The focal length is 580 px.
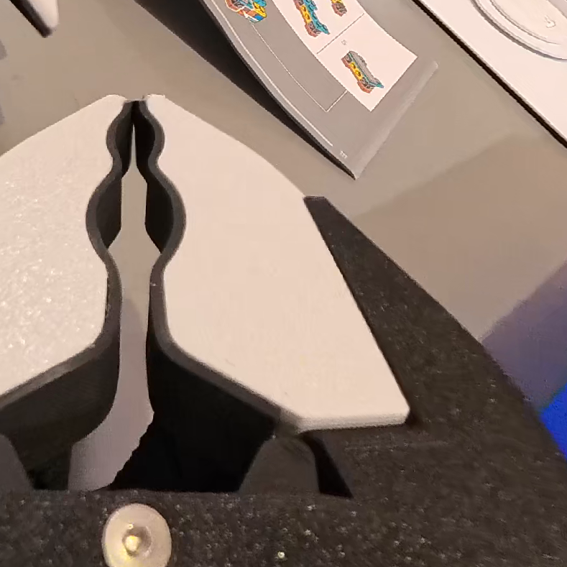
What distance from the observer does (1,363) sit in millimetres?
67

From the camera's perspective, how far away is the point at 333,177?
0.856ft

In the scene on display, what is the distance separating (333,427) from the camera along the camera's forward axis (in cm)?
7.3

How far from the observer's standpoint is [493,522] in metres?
0.07

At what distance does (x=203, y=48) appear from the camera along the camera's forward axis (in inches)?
10.22

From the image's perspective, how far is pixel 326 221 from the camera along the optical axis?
97mm

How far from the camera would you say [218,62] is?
0.855ft

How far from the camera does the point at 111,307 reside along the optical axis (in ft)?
0.25
